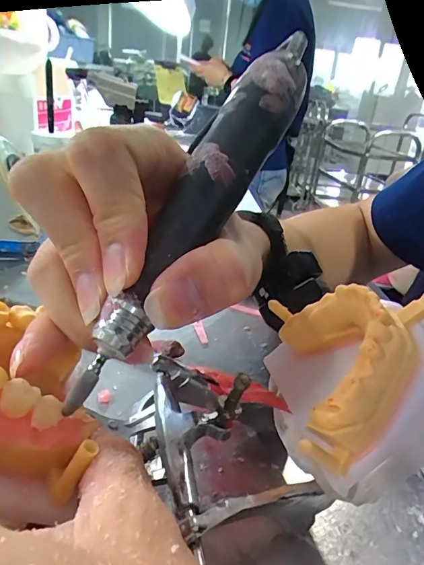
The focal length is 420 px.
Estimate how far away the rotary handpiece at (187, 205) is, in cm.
15.1
